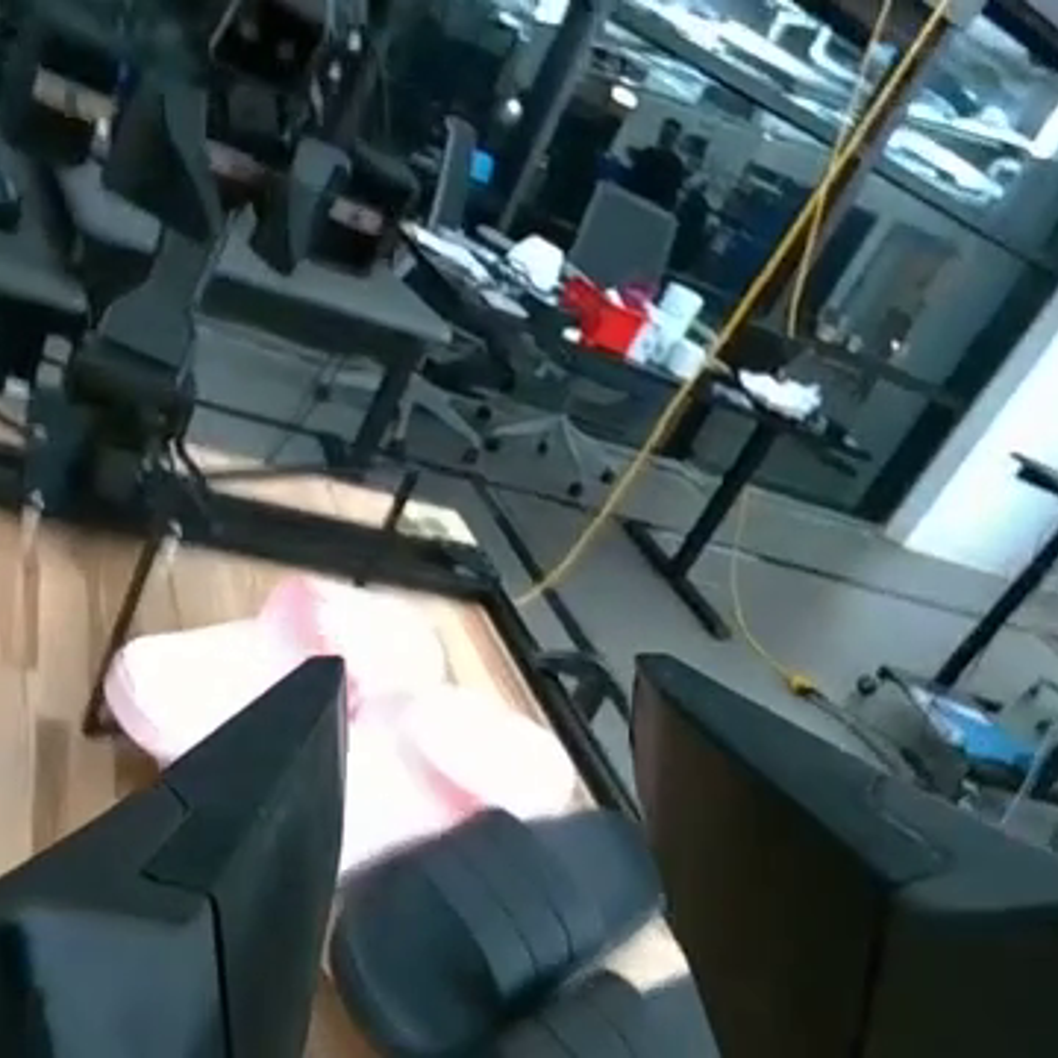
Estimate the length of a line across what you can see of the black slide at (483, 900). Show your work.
Real size ≈ 8.7 cm
Opposite edges: (450, 834), (536, 1007)
Size in pixels = √((536 - 450)² + (1007 - 834)²) = 193 px
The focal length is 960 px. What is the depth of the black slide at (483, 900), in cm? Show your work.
Depth = focal length × real size / size in pixels = 960 × 8.7 / 193 = 43.3 cm
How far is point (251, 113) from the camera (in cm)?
43.1
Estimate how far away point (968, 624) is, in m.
4.784
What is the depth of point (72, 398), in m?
0.702
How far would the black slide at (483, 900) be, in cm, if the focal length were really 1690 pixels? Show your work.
Depth = focal length × real size / size in pixels = 1690 × 8.7 / 193 = 76.2 cm
